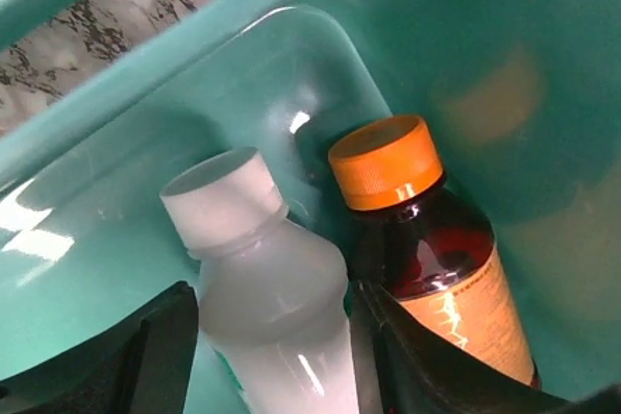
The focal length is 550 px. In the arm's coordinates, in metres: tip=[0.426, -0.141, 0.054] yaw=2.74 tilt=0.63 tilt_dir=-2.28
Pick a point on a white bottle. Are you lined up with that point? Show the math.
White bottle: pixel (266, 358)
Where the gripper would land if lowered vertically: (272, 292)
Offset right in the picture ≈ -0.004 m
Offset up in the picture ≈ -0.014 m
Picture right, in the arm's axes = (cos(yaw), sin(yaw)) = (cos(2.74), sin(2.74)) = (-0.920, 0.391)
Picture up, in the arm's axes = (-sin(yaw), cos(yaw)) = (-0.391, -0.920)
Move = offset right * picture right + offset up * picture up = -0.004 * (-0.920, 0.391) + (-0.014) * (-0.391, -0.920) = (0.009, 0.011) m
New position = tip + move = (0.426, -0.141) + (0.009, 0.011) = (0.435, -0.130) m
Distance to move = sqrt(0.009^2 + 0.011^2) = 0.014 m
Lined up (within 0.02 m)? 0.014 < 0.02, so yes
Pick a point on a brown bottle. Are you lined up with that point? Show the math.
Brown bottle: pixel (442, 266)
Where the gripper would land if lowered vertically: (272, 292)
Offset right in the picture ≈ 0.043 m
Offset up in the picture ≈ 0.009 m
Picture right, in the arm's axes = (cos(yaw), sin(yaw)) = (cos(2.74), sin(2.74)) = (-0.920, 0.391)
Picture up, in the arm's axes = (-sin(yaw), cos(yaw)) = (-0.391, -0.920)
Move = offset right * picture right + offset up * picture up = 0.043 * (-0.920, 0.391) + 0.009 * (-0.391, -0.920) = (-0.043, 0.009) m
New position = tip + move = (0.426, -0.141) + (-0.043, 0.009) = (0.383, -0.132) m
Distance to move = sqrt((-0.043)^2 + 0.009^2) = 0.044 m
Lined up (within 0.02 m)? 0.044 >= 0.02, so no
